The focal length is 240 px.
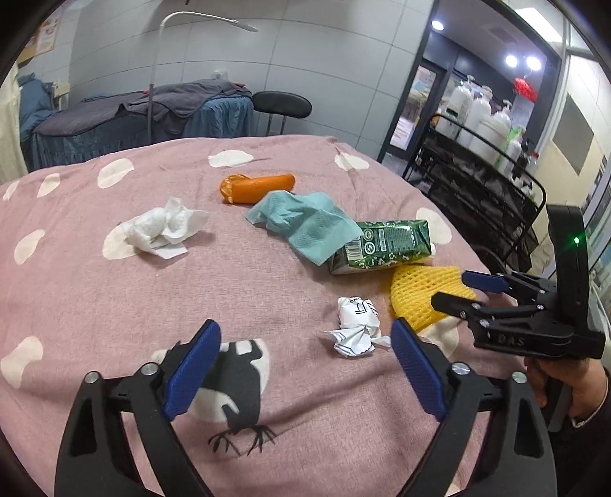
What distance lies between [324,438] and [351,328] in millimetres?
79

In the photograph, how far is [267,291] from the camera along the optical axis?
0.586ft

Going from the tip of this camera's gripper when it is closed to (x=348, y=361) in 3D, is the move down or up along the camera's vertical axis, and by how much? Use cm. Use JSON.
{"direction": "down", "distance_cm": 3.1}

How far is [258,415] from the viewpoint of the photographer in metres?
0.097

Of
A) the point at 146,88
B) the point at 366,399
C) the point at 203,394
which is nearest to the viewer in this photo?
the point at 203,394

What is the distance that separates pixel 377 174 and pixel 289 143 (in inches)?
6.35

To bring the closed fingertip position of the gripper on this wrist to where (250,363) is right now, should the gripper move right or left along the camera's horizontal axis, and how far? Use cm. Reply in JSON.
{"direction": "left", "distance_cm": 3.1}

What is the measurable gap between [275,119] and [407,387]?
1.306 meters

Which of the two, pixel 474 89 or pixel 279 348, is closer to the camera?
pixel 279 348

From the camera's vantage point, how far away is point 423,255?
0.790 ft

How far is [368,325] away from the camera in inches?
6.64

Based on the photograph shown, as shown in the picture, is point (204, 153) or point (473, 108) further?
point (473, 108)

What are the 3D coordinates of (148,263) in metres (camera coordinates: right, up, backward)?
(-0.139, -0.007, -0.173)

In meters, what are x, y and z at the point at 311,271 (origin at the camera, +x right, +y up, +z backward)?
(0.004, -0.014, -0.225)

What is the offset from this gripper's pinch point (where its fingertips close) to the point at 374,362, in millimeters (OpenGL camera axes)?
(45, -35, -9)

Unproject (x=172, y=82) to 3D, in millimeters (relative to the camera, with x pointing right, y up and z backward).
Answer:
(-875, 1135, -1021)

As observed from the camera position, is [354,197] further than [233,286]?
Yes

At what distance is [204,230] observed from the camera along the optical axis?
209mm

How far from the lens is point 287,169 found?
30.2cm

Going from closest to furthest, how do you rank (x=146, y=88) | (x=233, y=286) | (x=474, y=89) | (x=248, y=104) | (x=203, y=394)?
(x=203, y=394)
(x=233, y=286)
(x=474, y=89)
(x=248, y=104)
(x=146, y=88)

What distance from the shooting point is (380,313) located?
22.1 centimetres

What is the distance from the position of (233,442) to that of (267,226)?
0.183 meters

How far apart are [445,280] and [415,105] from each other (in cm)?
412.6

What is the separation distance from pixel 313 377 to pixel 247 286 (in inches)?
3.37

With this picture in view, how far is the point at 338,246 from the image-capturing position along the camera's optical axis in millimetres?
200

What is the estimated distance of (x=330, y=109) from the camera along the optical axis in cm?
109.1

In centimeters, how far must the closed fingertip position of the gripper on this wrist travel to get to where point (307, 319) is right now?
4.7
